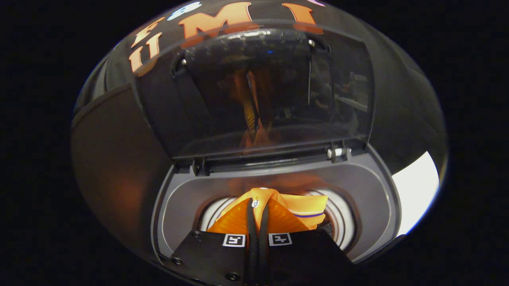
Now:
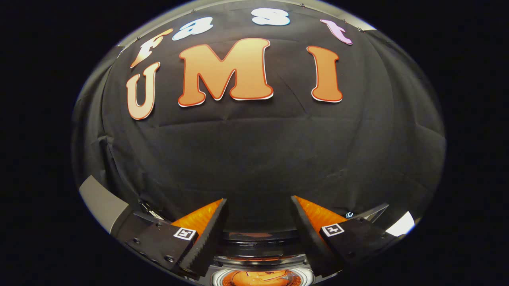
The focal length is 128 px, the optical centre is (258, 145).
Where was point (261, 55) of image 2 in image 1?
[245, 9]
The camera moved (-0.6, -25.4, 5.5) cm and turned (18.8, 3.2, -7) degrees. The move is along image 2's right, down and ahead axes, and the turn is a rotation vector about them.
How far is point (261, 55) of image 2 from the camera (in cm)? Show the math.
Same point in image 1: (245, 9)
Lens distortion: too large to triangulate
Estimated depth ≈ 38.0 cm
